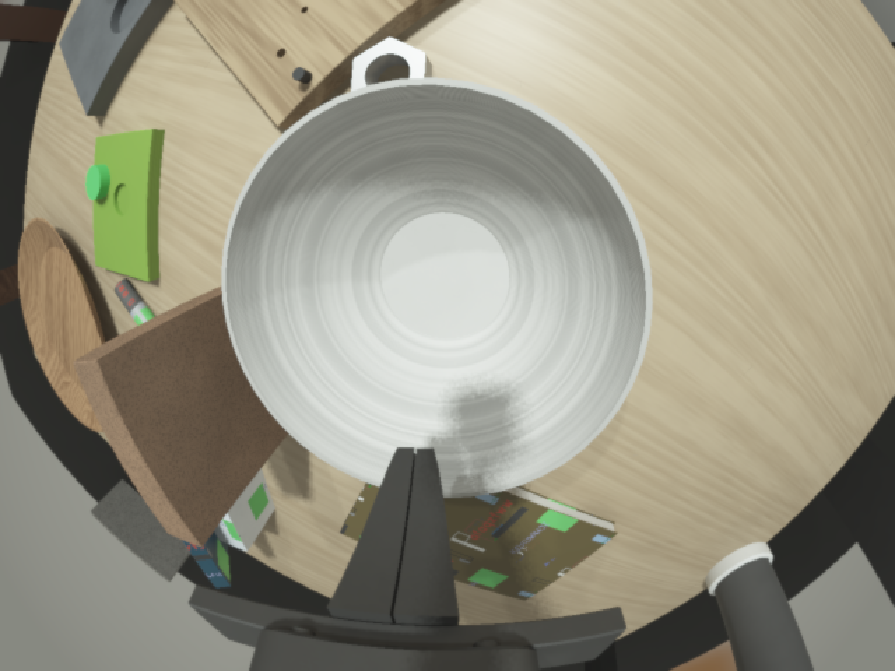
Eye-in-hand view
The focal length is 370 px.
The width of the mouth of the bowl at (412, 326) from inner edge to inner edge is 172mm.
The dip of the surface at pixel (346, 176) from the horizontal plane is 56°.
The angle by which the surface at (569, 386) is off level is 61°.
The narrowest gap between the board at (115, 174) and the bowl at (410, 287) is 162mm.
